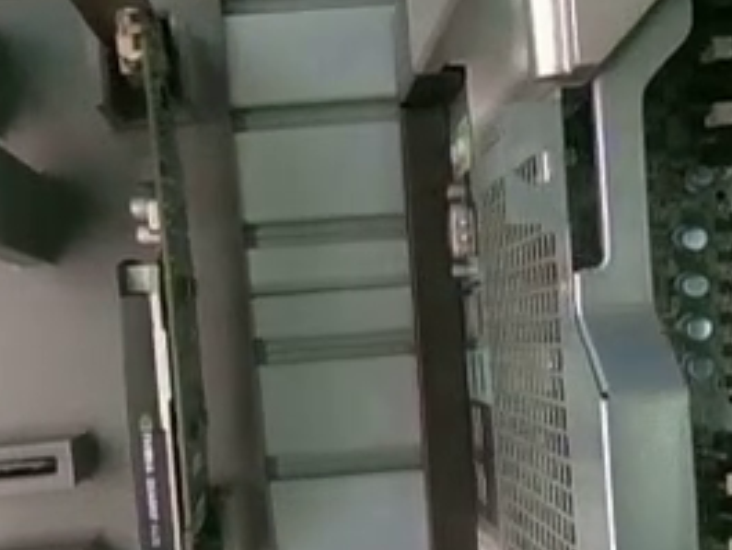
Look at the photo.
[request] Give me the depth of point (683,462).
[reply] 20.5 cm
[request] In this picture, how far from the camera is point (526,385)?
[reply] 27.0 cm
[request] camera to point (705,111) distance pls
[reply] 35.8 cm
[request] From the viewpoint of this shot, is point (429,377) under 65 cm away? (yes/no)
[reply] Yes
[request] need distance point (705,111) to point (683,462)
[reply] 18.2 cm
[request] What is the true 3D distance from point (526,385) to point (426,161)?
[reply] 11.0 cm
